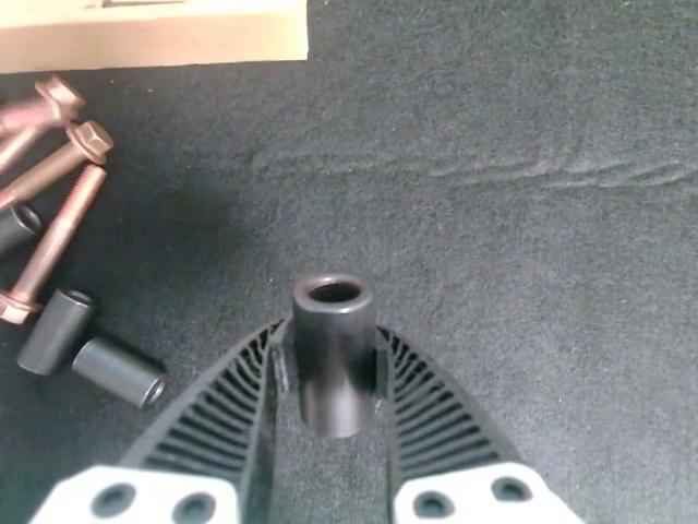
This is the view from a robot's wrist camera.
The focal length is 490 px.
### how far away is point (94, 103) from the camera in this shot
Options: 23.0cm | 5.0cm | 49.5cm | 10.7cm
23.0cm

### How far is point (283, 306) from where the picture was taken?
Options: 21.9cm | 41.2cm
21.9cm

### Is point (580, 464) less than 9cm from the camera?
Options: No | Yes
No

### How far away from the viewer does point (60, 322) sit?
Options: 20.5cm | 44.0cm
20.5cm

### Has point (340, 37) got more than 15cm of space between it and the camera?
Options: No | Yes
Yes

